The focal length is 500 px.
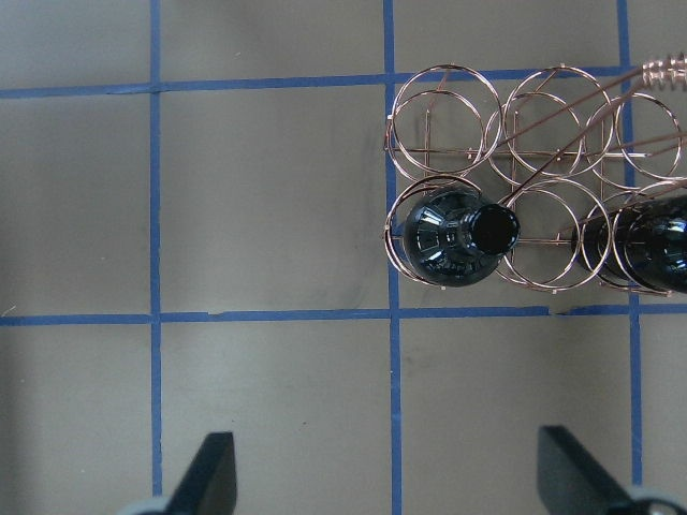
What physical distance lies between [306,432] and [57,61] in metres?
0.466

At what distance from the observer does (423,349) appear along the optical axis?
1.645 ft

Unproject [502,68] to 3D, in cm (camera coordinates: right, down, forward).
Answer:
(15.6, -19.0, 50.4)

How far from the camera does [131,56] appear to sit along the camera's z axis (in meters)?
0.516

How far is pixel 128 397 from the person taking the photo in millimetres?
511

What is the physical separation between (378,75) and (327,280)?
8.51 inches

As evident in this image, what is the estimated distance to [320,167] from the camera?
0.508 m

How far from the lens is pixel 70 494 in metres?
0.512

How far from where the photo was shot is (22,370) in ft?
1.692

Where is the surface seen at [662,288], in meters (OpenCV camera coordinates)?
(0.233, 0.025, 0.368)

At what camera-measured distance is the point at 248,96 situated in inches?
20.13

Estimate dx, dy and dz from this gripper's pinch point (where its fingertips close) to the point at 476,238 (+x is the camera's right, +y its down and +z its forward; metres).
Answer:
(0.052, -0.068, 0.087)

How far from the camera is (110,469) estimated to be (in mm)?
511

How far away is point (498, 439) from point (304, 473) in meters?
0.199

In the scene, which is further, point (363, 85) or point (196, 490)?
point (363, 85)

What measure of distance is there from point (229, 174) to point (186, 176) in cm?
4.5

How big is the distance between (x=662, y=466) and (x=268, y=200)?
1.567 feet

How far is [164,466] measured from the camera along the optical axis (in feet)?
1.669

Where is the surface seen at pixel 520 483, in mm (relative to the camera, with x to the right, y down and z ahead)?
(171, 230, 496)

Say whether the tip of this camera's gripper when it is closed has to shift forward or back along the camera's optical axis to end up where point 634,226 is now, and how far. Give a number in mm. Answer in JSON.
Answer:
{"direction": "forward", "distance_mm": 210}

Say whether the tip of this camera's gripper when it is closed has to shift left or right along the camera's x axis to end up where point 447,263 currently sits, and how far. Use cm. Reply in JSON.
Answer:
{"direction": "right", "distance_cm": 5.4}

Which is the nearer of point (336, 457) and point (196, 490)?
point (196, 490)

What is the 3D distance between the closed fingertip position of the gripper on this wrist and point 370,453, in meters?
0.370

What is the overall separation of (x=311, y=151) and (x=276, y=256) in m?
0.114
